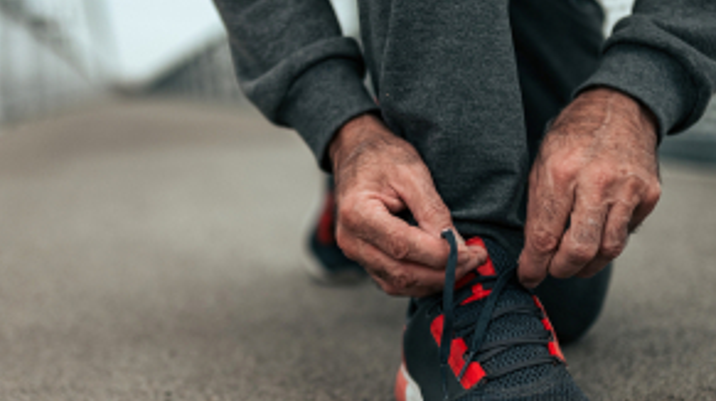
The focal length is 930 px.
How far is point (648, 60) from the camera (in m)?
0.754
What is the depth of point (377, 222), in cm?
71.5
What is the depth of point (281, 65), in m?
0.829
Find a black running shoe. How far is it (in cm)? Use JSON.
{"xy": [498, 385], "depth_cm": 72.0}
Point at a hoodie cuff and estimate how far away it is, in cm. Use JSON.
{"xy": [648, 82], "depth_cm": 74.4}
